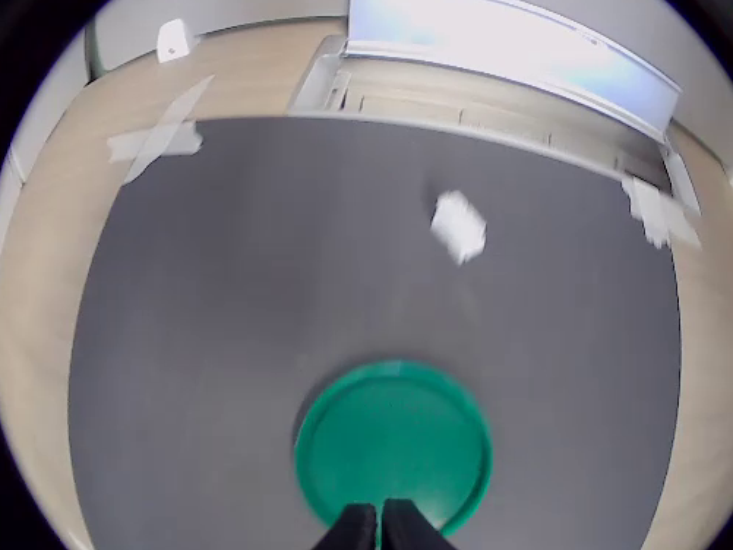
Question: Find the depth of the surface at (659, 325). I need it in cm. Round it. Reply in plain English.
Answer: Estimated at 19 cm.

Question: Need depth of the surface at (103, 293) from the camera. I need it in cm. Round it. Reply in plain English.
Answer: About 20 cm from the camera.

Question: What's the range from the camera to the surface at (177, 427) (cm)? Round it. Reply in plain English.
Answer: The camera is 17 cm from the surface at (177, 427).

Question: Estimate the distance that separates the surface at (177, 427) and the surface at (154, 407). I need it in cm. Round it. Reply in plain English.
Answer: That's roughly 2 cm.

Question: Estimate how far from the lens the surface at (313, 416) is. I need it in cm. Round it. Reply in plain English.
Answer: The camera is 17 cm from the surface at (313, 416).

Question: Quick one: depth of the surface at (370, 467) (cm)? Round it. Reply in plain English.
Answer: Approximately 16 cm.

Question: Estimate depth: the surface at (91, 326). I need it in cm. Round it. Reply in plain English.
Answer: Around 19 cm.

